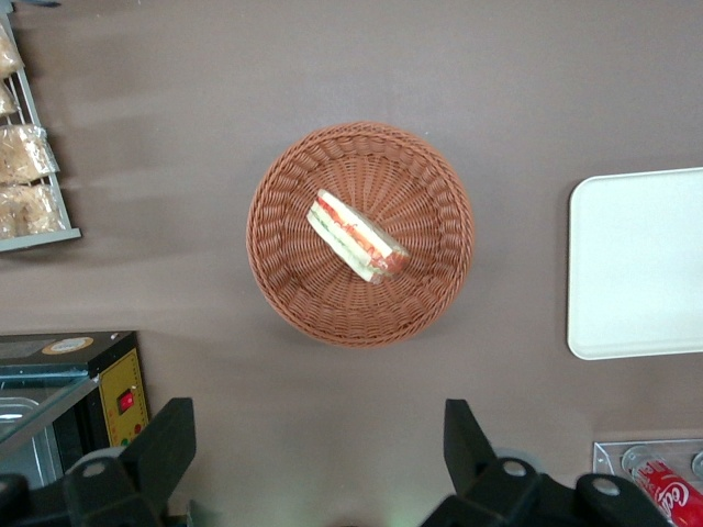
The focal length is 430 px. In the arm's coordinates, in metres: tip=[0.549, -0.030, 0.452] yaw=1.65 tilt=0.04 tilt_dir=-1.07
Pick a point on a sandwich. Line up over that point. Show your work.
Sandwich: pixel (358, 235)
Spot straight below the gripper: (353, 261)
Offset right in the image ≈ 0.006 m
Offset up in the image ≈ 0.029 m
Image right, in the arm's axes = (cos(yaw), sin(yaw)) = (cos(1.65), sin(1.65)) = (-0.079, 0.997)
Image up, in the arm's axes = (-sin(yaw), cos(yaw)) = (-0.997, -0.079)
Move = offset right × image right + offset up × image up = 0.006 × (-0.079, 0.997) + 0.029 × (-0.997, -0.079) = (-0.029, 0.004) m
New position = tip + move = (0.549, -0.030) + (-0.029, 0.004) = (0.520, -0.026) m
Length of the move = √((-0.029)² + 0.004²) = 0.029 m
Lined up to begin with (within 0.02 m)? 0.029 ≥ 0.02, so no
